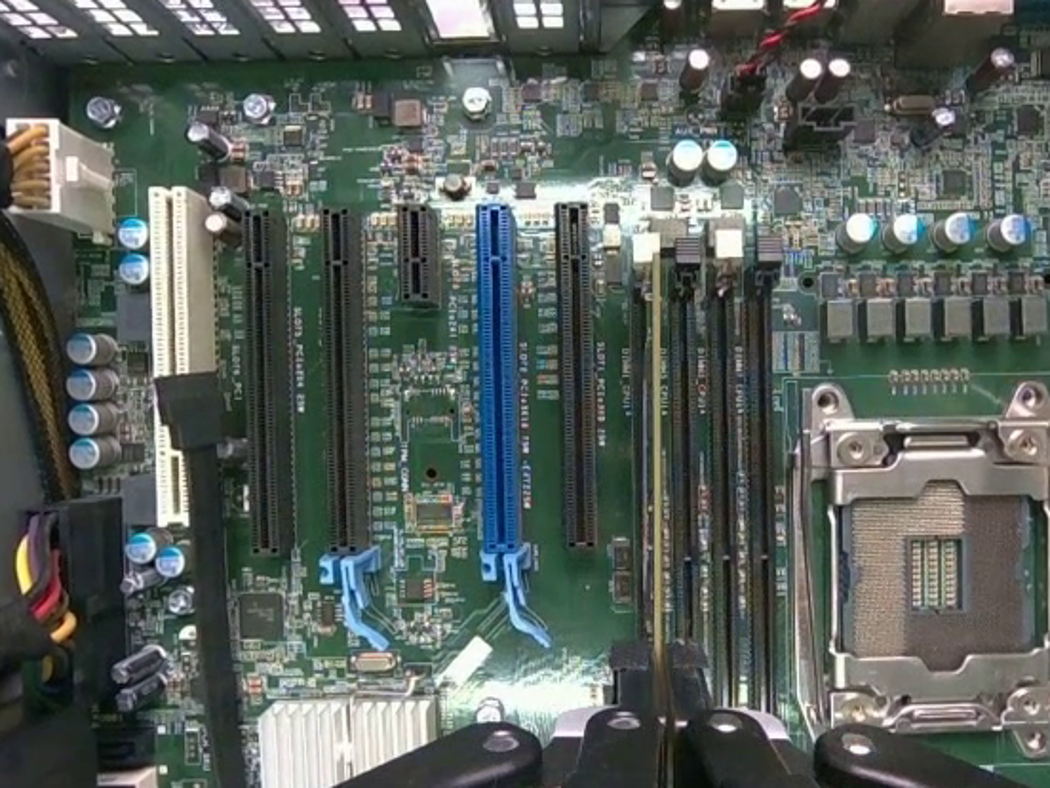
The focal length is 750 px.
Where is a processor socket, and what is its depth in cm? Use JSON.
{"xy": [952, 613], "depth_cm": 20.4}
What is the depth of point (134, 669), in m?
0.195
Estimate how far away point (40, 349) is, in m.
0.192
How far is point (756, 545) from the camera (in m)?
0.203
